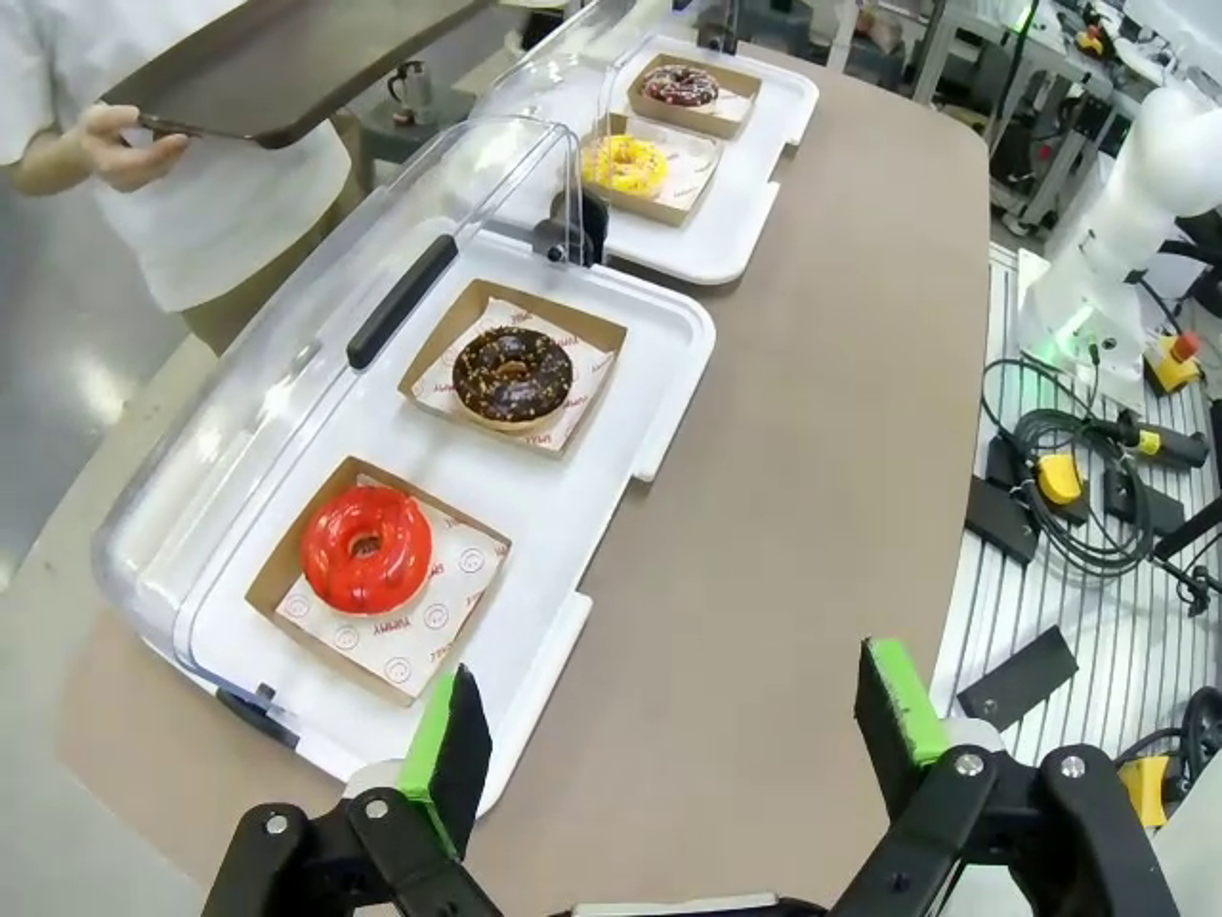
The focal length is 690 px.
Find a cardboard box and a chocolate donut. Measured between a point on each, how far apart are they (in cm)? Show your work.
Cardboard box: at (600, 333), depth ≈ 56.6 cm
Chocolate donut: at (510, 373), depth ≈ 52.7 cm
Gap across the image ≈ 7.9 cm
Depth gap = 56.6 − 52.7 = 3.9 cm
Straight-line distance = √(gap across the image² + depth gap²) = √(7.9² + 3.9²) = 8.8 cm
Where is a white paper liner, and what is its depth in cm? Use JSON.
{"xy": [434, 386], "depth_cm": 54.4}
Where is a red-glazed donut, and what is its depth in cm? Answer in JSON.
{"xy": [367, 545], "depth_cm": 45.4}
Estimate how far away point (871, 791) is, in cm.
41.6
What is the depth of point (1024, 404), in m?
0.78
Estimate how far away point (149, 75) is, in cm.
43.9
